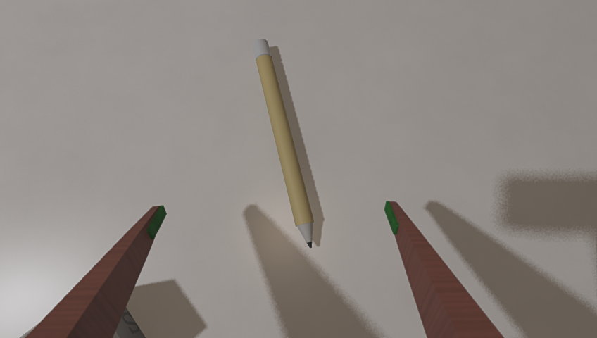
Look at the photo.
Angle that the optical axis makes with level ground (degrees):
74 deg
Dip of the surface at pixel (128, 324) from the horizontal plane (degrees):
90 deg
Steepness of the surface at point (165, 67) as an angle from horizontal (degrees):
0 deg
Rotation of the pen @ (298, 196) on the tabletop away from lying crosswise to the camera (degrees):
76 deg
